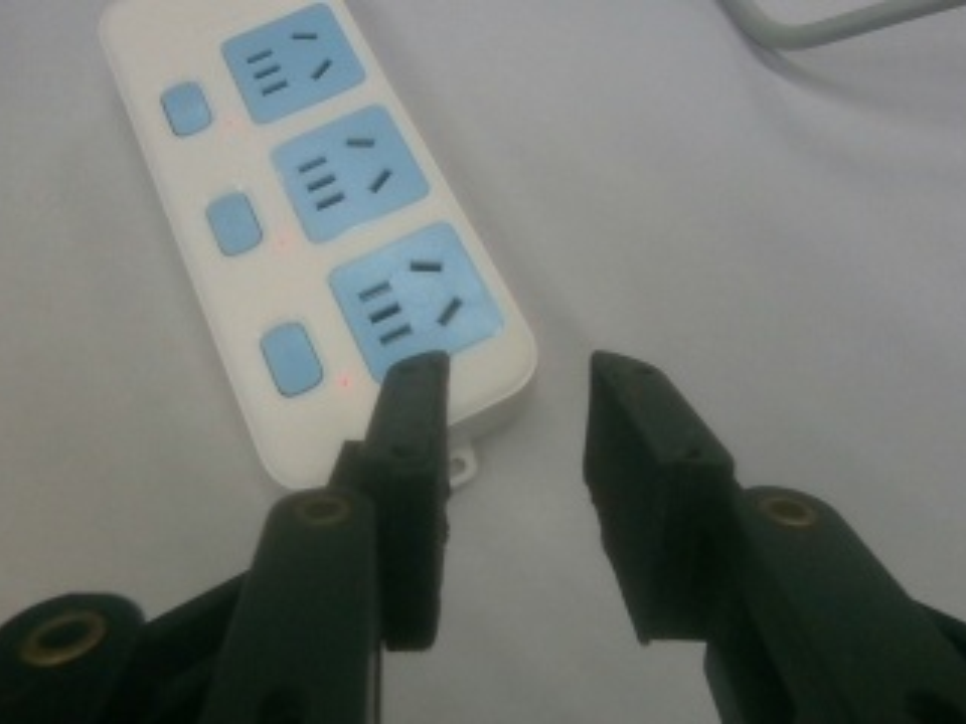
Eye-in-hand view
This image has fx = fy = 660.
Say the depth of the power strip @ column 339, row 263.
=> 16.5 cm.
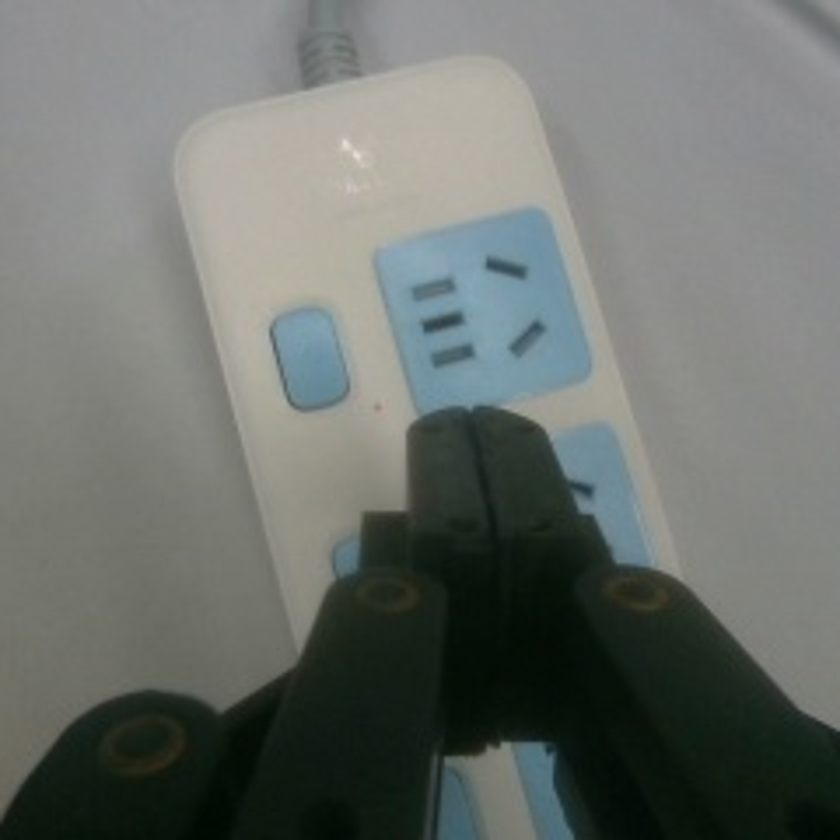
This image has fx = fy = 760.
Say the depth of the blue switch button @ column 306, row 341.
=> 13.7 cm.
